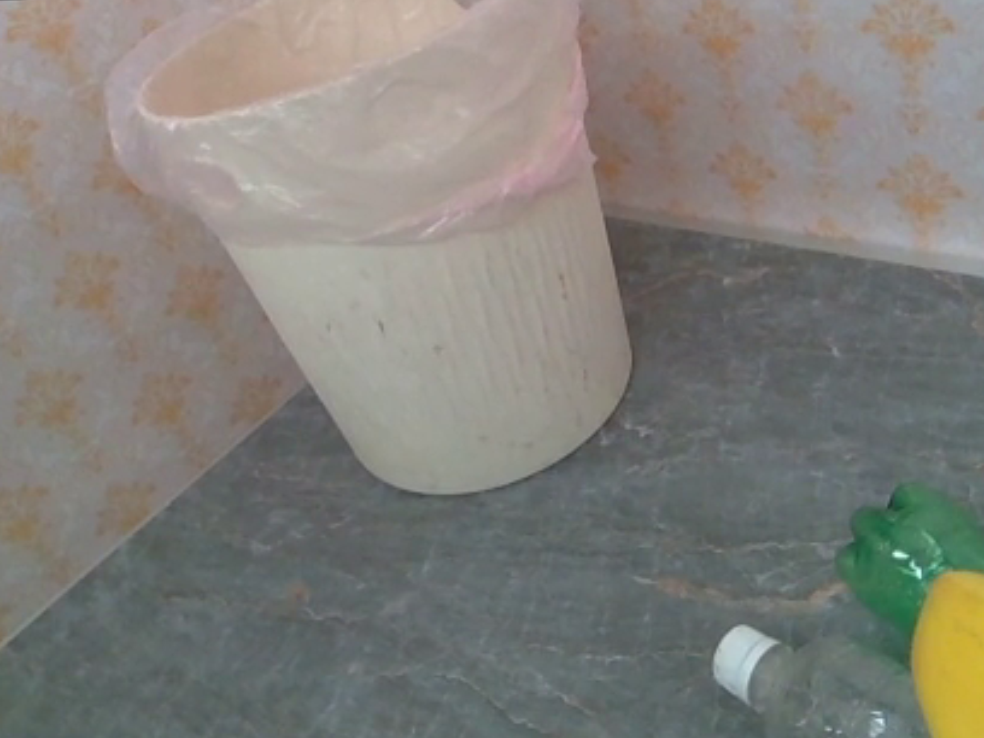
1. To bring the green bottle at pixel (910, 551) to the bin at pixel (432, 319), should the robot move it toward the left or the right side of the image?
left
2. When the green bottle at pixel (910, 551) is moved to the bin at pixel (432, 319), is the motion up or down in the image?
up
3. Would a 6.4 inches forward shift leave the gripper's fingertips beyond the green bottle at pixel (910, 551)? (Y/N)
N
